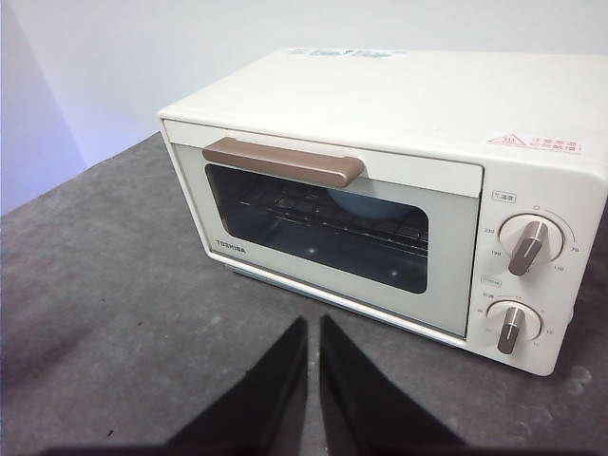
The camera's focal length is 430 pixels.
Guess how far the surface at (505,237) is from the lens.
~27.4cm
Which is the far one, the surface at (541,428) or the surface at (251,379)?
the surface at (541,428)
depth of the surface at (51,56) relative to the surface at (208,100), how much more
~67.4cm
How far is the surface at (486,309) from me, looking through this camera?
~31.9cm
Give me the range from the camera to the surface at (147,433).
~36.3cm
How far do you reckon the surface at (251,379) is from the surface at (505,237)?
~23.3cm
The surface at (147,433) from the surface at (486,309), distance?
~29.4cm
